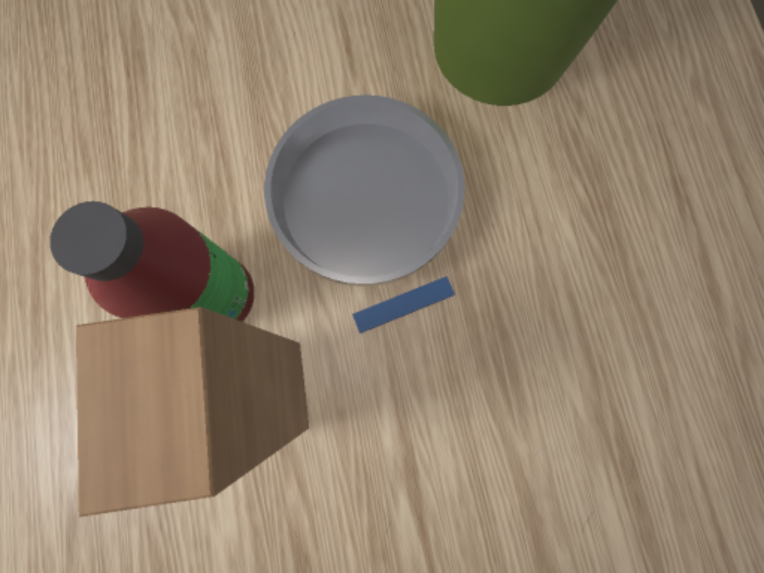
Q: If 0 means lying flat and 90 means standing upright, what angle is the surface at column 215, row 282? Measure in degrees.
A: 90
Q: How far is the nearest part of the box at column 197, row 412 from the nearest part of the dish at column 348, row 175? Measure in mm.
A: 43
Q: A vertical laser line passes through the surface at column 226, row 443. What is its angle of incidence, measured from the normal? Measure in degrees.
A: 90
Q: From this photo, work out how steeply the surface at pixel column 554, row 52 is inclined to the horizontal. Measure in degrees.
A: 86
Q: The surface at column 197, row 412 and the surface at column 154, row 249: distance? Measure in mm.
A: 95
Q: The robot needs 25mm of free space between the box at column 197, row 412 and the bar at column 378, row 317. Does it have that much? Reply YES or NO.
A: YES.
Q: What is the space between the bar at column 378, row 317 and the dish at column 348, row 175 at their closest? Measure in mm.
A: 10
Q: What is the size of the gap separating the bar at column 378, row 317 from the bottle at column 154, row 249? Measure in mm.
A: 68
